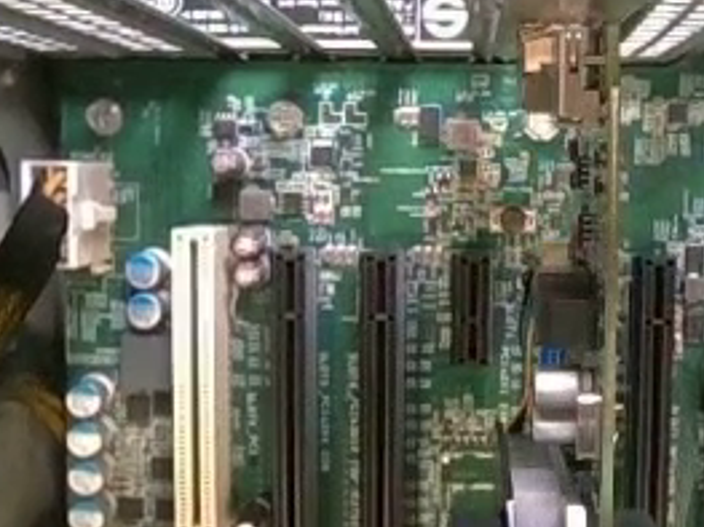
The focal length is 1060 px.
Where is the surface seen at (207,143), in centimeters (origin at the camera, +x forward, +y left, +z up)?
(24.8, 3.3, 2.8)

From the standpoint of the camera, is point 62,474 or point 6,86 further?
point 62,474

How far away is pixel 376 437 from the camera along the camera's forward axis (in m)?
0.243

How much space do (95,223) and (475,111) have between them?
8.8cm

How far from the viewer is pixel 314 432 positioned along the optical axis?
246 millimetres

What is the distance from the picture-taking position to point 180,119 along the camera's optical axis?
249 mm

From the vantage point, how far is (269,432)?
0.816 ft

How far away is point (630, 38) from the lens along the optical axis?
0.614ft

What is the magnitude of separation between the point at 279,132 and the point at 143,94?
33mm

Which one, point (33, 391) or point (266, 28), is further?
point (33, 391)

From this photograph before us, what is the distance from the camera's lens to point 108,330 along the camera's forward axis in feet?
0.832

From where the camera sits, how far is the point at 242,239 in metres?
0.240

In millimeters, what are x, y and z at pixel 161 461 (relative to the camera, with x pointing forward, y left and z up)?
(254, 44, -47)

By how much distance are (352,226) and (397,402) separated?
0.042 m

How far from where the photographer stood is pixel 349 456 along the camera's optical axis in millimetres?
247

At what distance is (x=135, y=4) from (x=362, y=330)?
0.096 m

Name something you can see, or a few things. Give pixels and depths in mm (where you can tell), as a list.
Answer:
- graphics card (555,421)
- perforated metal slot covers (78,17)
- green motherboard (424,151): 242 mm
